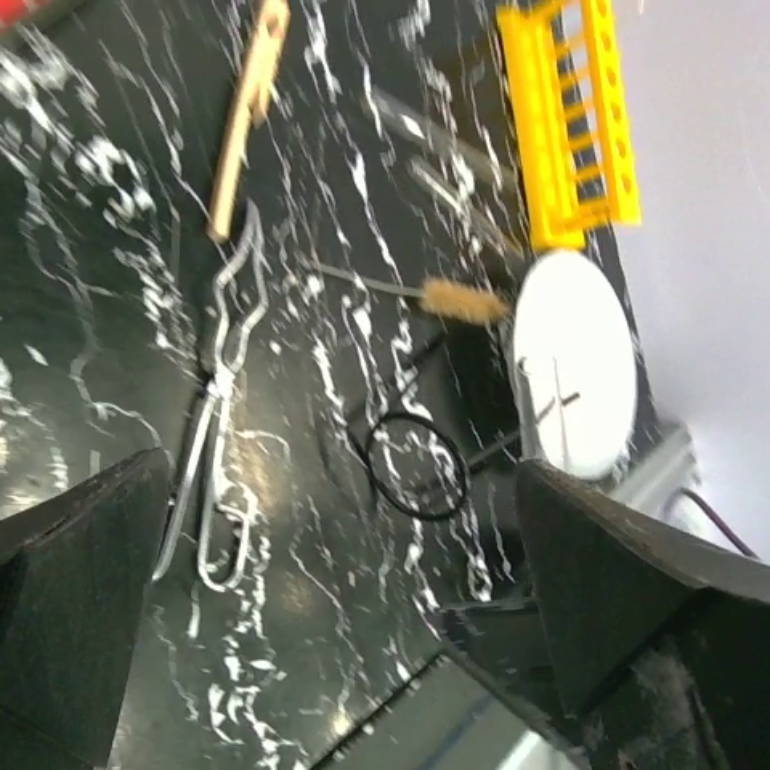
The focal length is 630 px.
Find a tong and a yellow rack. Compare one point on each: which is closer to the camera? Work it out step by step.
Tong: at (223, 361), depth ~ 37.6 cm
Yellow rack: at (562, 217), depth ~ 60.1 cm
Comparison: 37.6 < 60.1
Closer: tong
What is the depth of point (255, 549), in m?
0.381
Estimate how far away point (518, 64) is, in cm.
60.2
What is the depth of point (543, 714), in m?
0.195
